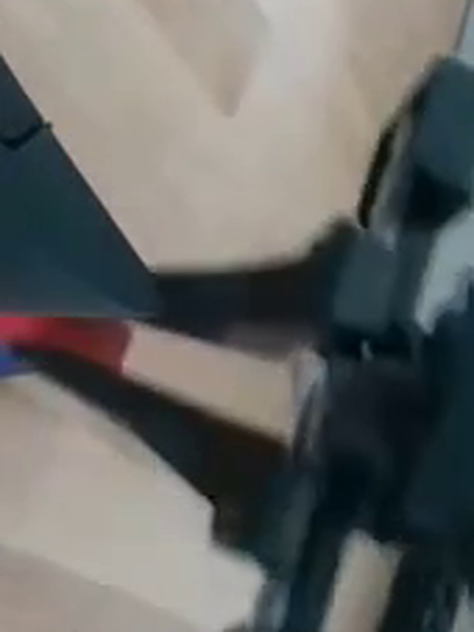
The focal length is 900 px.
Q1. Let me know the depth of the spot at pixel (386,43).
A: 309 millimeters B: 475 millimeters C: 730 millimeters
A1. B

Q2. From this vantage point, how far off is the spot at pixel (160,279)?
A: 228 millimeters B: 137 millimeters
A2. A

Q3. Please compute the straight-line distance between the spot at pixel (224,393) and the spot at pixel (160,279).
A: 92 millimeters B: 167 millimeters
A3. B

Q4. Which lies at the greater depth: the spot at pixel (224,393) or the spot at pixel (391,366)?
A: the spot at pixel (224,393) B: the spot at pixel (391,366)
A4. A

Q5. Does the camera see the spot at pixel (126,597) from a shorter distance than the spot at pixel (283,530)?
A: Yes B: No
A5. B

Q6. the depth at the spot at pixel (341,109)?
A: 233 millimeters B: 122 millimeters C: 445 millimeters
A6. C

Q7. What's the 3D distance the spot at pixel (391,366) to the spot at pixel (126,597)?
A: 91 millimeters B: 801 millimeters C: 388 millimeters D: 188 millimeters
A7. D

